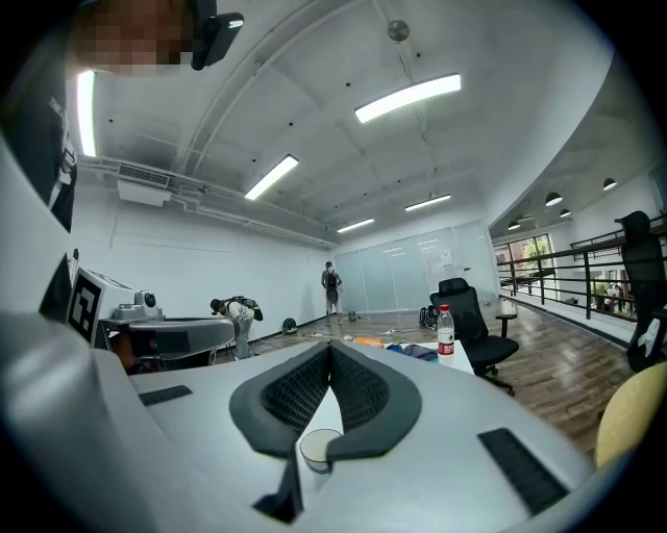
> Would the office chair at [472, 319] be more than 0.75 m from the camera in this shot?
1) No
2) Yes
2)
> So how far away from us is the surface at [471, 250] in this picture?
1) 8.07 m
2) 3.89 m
2)
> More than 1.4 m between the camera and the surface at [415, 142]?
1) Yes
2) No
1)
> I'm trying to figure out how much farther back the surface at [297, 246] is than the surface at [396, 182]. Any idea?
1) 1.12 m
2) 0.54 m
1)
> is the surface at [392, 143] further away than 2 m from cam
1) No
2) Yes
2)
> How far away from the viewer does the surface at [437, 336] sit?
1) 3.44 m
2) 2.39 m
2)
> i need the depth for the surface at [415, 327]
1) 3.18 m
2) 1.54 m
1)
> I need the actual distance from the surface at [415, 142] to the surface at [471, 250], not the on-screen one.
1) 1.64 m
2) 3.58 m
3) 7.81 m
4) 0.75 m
2)
